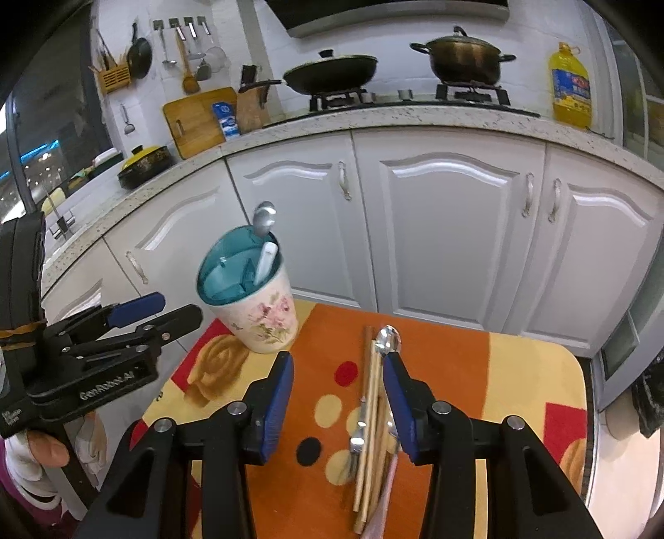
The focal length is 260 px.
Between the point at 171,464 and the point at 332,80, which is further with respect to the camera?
the point at 332,80

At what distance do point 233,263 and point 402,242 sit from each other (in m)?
0.46

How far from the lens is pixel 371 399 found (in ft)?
0.86

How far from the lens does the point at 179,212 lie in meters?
0.61

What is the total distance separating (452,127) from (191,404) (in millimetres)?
670

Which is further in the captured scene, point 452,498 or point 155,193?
point 155,193

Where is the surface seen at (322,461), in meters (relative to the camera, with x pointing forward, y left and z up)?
(0.224, 0.012, -0.173)

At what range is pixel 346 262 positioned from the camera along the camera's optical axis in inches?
31.71

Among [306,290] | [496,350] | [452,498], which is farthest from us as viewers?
[306,290]

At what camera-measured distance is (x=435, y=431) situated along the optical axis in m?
0.07

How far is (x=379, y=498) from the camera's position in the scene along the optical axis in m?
0.18

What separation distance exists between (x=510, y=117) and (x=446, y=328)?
420 mm

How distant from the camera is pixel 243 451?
61 mm

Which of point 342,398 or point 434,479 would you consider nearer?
point 434,479

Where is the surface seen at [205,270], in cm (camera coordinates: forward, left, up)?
(31.6, 17.4, 3.2)

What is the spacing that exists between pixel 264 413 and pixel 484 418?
249 millimetres

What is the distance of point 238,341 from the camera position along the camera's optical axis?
0.38m

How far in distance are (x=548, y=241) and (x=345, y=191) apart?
0.53 m

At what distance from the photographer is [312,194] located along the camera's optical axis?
674 millimetres

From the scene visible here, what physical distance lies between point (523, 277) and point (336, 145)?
58.7 cm

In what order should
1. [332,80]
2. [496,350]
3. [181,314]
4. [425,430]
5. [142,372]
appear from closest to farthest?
[425,430]
[142,372]
[181,314]
[496,350]
[332,80]

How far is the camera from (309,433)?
0.822 feet

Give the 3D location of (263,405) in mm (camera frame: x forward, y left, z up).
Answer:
(79, 24, -38)
